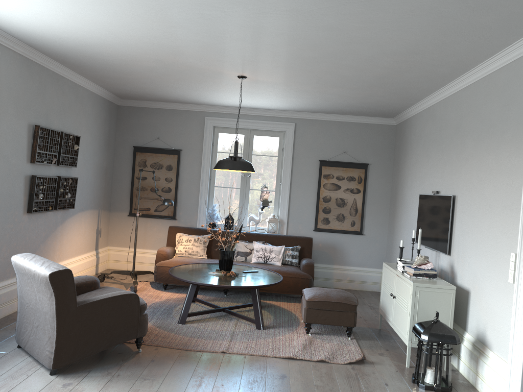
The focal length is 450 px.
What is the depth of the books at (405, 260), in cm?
503.1
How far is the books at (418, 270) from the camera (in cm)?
437.6
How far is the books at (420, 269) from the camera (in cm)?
438.0
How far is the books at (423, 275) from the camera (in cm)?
438.2
